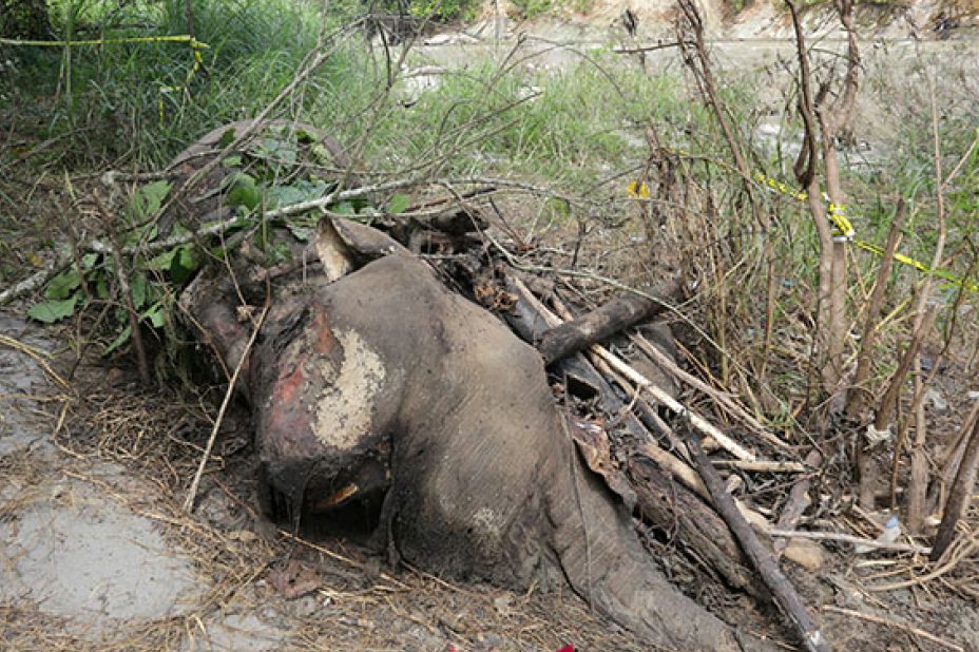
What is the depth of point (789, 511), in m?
2.258
